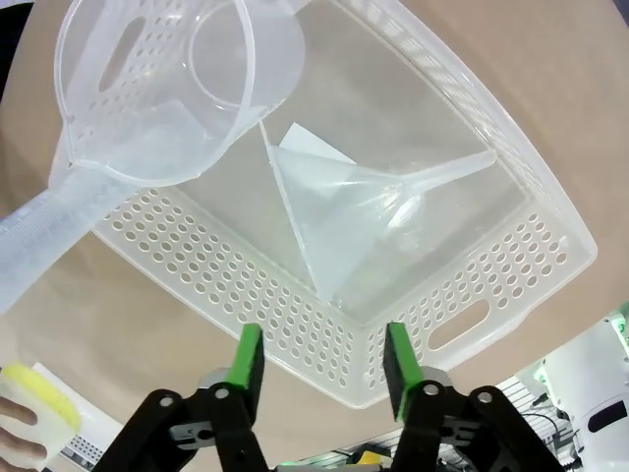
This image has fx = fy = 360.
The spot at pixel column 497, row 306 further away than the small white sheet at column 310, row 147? no
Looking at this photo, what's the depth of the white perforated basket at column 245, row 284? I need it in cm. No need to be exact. approx. 27 cm
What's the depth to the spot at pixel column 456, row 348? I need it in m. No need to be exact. approx. 0.22 m
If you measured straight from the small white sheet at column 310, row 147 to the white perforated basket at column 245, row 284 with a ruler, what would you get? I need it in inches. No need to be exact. approx. 4 in
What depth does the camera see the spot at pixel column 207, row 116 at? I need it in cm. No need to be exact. approx. 24 cm
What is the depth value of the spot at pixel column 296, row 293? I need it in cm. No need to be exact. approx. 29 cm
